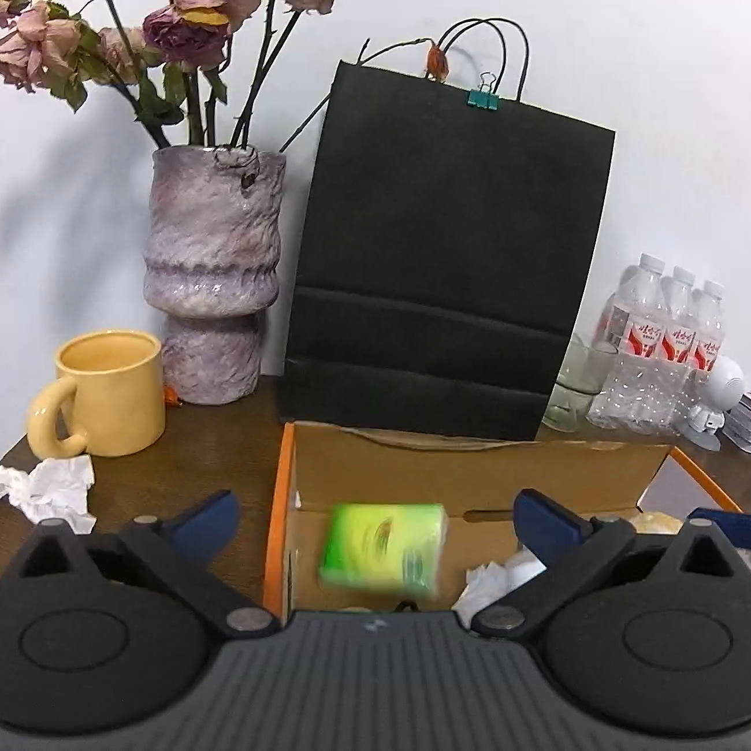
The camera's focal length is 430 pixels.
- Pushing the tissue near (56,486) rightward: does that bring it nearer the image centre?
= yes
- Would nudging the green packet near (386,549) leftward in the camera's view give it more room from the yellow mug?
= no
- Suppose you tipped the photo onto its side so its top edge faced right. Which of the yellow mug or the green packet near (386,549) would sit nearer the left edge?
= the green packet
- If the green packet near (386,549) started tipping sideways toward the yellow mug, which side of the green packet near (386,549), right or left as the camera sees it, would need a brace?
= left
